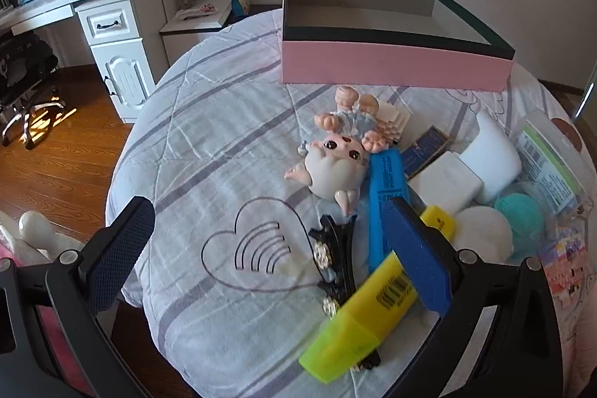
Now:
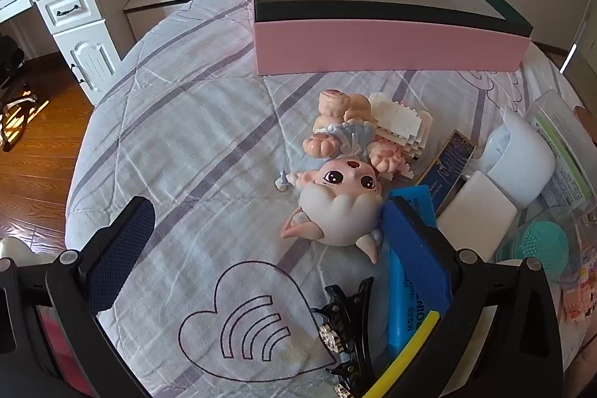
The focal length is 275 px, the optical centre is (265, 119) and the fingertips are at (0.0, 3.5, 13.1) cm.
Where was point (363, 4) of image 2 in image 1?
[371, 31]
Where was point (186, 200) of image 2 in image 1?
[221, 157]
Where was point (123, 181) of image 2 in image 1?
[173, 142]
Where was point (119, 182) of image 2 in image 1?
[170, 143]
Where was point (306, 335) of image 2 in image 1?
[302, 255]
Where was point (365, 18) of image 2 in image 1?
[371, 42]
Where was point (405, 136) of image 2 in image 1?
[387, 122]
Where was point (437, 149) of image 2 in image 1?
[416, 137]
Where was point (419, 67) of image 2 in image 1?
[411, 84]
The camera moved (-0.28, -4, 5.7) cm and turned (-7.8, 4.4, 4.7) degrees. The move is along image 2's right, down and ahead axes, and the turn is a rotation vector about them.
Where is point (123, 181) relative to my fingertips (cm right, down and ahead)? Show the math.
Same point in image 1: (173, 142)
Lens distortion: too large to triangulate
Estimated depth ≈ 14.6 cm
Right of the camera ≈ -8.6 cm
Down from the camera ≈ 3.7 cm
Offset = (right, down, depth) − fingertips = (-8.6, 3.7, 14.6) − (0.0, 3.5, 13.1) = (-8.6, 0.2, 1.5) cm
Between the fingers? no
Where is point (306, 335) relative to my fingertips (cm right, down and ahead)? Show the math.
Same point in image 1: (302, 255)
Lens distortion: too large to triangulate
Estimated depth ≈ 9.2 cm
Right of the camera ≈ 1.8 cm
Down from the camera ≈ 9.6 cm
Offset = (right, down, depth) − fingertips = (1.8, 9.6, 9.2) − (0.0, 3.5, 13.1) = (1.8, 6.1, -3.9) cm
Between the fingers? no
